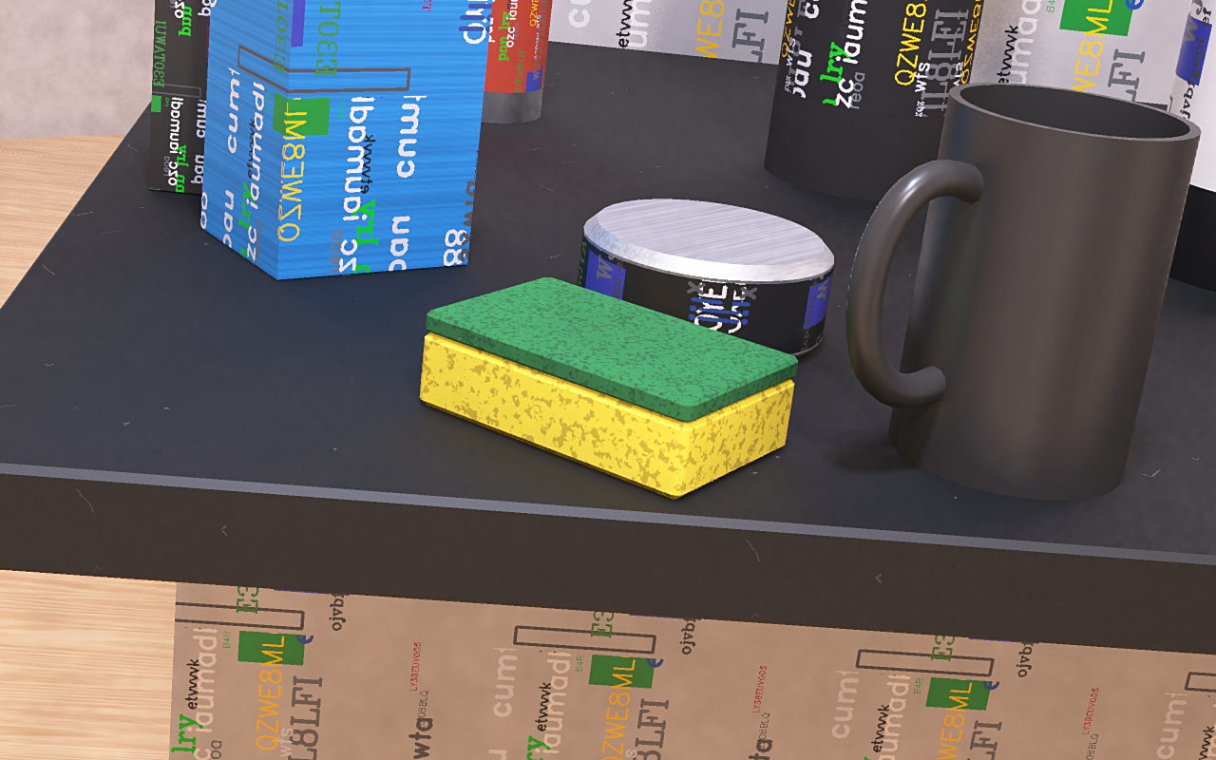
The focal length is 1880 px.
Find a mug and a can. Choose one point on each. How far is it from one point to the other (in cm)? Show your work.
Mug: pixel (1026, 287), depth ≈ 51.5 cm
Can: pixel (712, 268), depth ≈ 59.6 cm
Difference across the image ≈ 8.2 cm
Depth difference = 59.6 - 51.5 = 8.1 cm
Total distance = √(difference across the image² + depth difference²) = √(8.2² + 8.1²) = 11.5 cm
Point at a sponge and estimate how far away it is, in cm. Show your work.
Pixel: (608, 384)
Opposite edges: (426, 328), (784, 443)
Size in pixels = √((784 - 426)² + (443 - 328)²) = 376 px
Physical size ≈ 10.8 cm
Depth = focal length · physical size / size in pixels = 1880 · 10.8 / 376 = 54.0 cm
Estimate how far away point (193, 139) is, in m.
0.721
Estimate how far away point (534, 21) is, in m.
0.902
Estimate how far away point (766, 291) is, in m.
0.600
